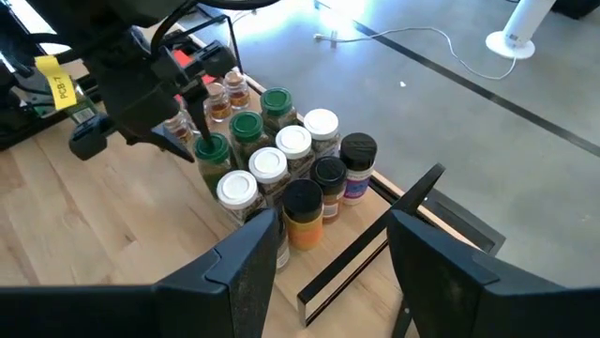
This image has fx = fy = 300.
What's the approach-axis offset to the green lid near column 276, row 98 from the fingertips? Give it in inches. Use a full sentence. The gripper's remaining advance to be level with the green lid near column 276, row 98 is 13.0 in.
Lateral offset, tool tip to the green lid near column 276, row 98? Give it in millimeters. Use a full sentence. The side offset from the fingertips to the green lid near column 276, row 98 works out to 52 mm left.
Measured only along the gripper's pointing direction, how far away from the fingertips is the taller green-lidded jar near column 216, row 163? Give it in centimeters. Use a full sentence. The gripper's remaining advance to be level with the taller green-lidded jar near column 216, row 163 is 25.7 cm.
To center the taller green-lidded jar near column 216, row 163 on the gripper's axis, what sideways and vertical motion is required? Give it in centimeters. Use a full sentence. Aligning the claw with the taller green-lidded jar near column 216, row 163 in the tool frame takes 12.2 cm left and 6.9 cm down.
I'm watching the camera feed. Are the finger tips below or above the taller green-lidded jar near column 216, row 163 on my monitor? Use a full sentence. In the camera image, the finger tips are below the taller green-lidded jar near column 216, row 163.
